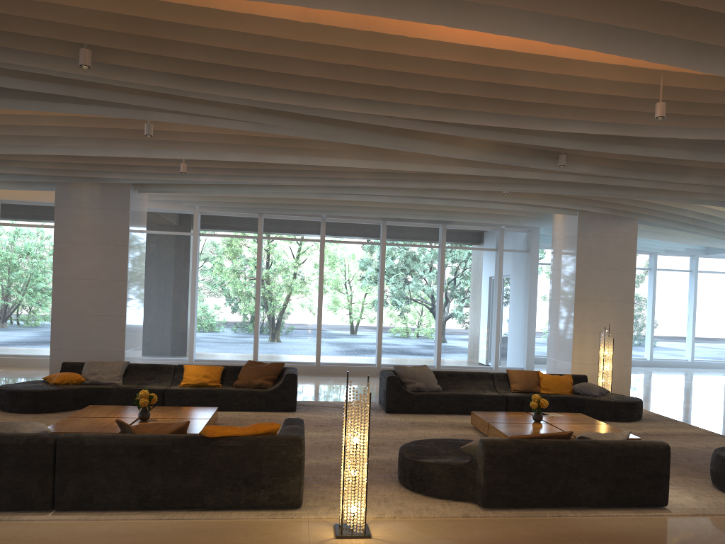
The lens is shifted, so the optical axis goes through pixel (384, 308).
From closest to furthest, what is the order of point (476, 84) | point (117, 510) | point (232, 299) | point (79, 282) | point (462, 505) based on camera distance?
point (117, 510)
point (462, 505)
point (476, 84)
point (79, 282)
point (232, 299)

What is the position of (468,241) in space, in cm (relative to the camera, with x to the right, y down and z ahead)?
(196, -157, 1467)

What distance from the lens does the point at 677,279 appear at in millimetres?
19552

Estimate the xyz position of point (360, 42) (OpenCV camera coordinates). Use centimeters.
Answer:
(-20, -225, 530)

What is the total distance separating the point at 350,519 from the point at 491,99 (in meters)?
4.08

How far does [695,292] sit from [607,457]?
53.0ft

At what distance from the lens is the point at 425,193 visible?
35.0 ft

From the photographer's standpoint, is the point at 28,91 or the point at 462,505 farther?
the point at 28,91

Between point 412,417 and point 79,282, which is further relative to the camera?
point 79,282

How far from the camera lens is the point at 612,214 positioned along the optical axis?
1231cm

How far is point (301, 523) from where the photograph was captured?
15.7ft

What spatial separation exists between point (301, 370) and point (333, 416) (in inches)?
200

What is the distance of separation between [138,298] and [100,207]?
1842 mm

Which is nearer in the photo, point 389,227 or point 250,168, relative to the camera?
point 250,168

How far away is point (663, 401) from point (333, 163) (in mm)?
7923

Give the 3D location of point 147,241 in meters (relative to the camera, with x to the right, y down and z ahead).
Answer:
(-5.16, -1.45, 13.70)

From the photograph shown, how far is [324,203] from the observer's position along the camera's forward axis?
1317 centimetres

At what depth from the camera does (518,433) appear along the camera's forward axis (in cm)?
734

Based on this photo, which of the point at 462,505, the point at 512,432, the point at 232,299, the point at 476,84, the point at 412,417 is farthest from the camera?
the point at 232,299

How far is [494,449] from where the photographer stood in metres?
5.18

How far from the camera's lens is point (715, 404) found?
1192 cm

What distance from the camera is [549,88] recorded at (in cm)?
601

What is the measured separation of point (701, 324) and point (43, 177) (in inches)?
723
